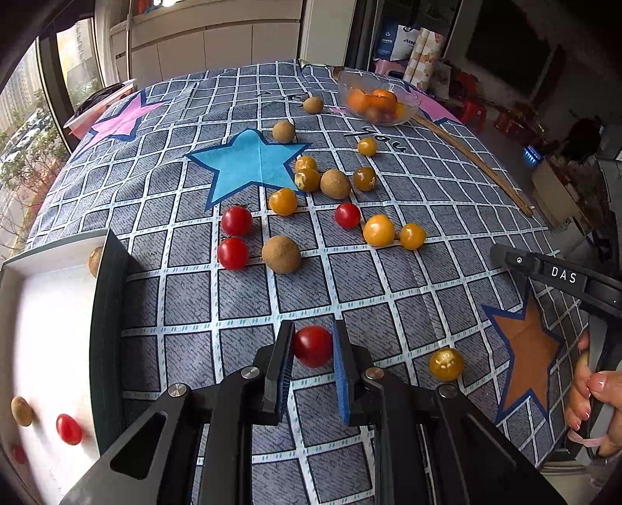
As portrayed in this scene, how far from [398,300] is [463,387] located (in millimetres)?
85

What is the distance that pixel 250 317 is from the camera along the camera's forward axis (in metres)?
0.143

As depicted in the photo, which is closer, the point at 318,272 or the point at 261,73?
the point at 318,272

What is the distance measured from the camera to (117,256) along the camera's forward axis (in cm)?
13.1

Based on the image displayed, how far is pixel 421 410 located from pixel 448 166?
0.307 m

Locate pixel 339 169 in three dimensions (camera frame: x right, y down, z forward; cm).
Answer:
(2.6, -9.5, 22.3)

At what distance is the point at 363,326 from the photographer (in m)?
0.149

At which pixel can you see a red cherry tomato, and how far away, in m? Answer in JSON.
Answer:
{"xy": [313, 346], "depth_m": 0.108}

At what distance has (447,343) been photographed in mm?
147

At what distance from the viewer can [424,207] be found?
0.212m

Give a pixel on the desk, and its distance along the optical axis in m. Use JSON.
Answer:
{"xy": [427, 217], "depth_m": 0.206}

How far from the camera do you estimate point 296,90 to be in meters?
0.330

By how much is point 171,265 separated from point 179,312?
3.6cm

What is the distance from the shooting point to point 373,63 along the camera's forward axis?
1.171m

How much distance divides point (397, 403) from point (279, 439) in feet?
0.283

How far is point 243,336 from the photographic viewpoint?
137 millimetres

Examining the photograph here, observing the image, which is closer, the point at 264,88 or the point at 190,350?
the point at 190,350

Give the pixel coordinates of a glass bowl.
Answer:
[378, 101]

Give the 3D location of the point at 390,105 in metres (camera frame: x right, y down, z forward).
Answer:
(0.102, -0.212, 0.255)

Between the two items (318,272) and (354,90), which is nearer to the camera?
(318,272)

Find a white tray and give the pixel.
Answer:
(50, 310)
